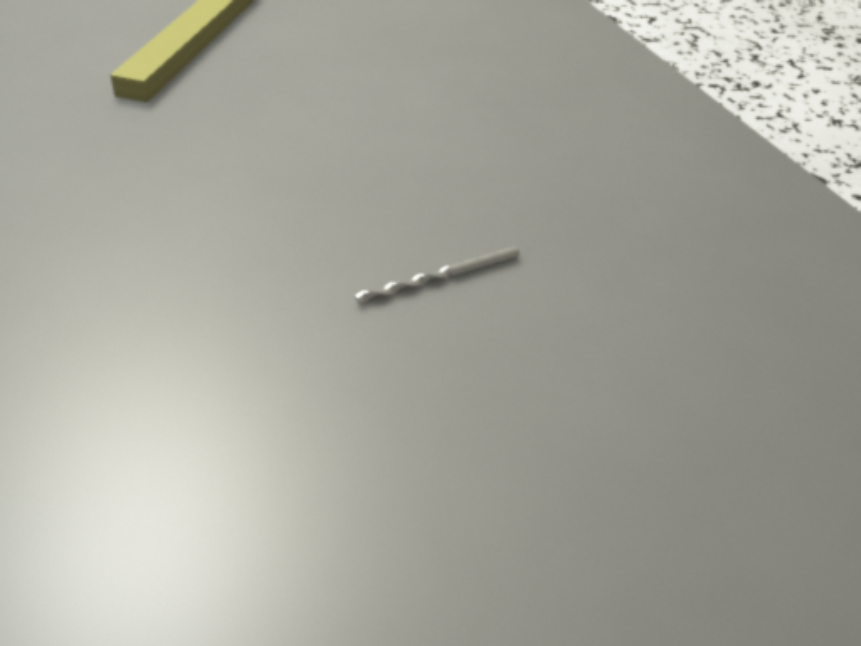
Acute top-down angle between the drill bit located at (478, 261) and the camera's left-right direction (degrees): 30
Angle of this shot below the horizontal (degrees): 42
